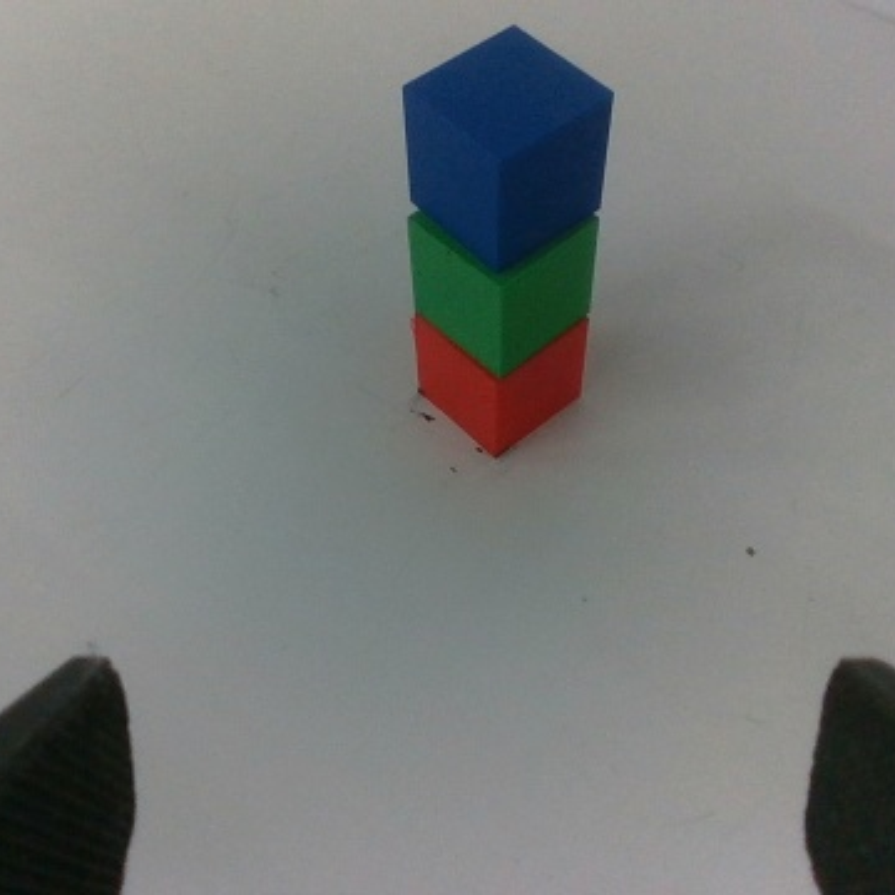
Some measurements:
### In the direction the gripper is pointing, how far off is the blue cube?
27 centimetres forward.

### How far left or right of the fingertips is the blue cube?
Roughly 2 centimetres right.

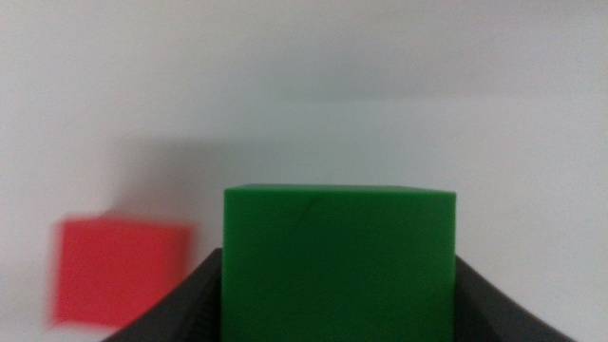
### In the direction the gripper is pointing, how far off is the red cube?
7 centimetres forward.

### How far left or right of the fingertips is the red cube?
Roughly 9 centimetres left.

